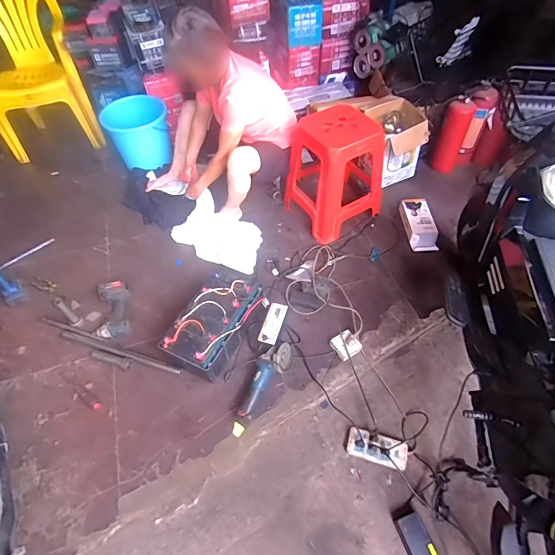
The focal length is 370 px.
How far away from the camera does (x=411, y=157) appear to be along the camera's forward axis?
184.7 cm

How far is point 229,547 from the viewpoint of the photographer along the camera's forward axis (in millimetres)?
1124

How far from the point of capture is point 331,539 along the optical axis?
113.8cm

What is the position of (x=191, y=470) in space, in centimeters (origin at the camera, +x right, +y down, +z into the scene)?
(-27.8, 62.3, 120.5)

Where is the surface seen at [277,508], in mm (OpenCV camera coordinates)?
(1, 727, 1179)

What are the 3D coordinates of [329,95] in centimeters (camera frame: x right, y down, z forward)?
(29.5, -104.2, 213.2)

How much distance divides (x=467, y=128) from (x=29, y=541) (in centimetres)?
233.9

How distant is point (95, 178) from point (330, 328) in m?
1.593

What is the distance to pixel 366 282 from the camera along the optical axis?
1.584 metres

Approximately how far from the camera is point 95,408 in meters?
1.326

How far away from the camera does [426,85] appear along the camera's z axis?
179.2 centimetres

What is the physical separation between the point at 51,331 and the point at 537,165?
1.768m

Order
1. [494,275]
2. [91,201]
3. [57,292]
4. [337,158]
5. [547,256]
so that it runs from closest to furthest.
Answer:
[547,256] → [494,275] → [337,158] → [57,292] → [91,201]

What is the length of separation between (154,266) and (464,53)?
5.996 ft

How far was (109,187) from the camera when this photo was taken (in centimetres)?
206.4

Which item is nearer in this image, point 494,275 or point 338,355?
point 494,275

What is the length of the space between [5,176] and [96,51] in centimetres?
89.1

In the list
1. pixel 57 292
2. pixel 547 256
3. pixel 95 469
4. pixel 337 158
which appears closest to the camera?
pixel 547 256

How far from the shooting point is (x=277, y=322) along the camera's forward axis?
1450mm

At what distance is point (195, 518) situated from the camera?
114.4cm

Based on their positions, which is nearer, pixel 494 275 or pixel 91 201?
pixel 494 275

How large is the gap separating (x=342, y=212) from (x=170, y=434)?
3.608 ft

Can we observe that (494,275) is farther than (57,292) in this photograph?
No
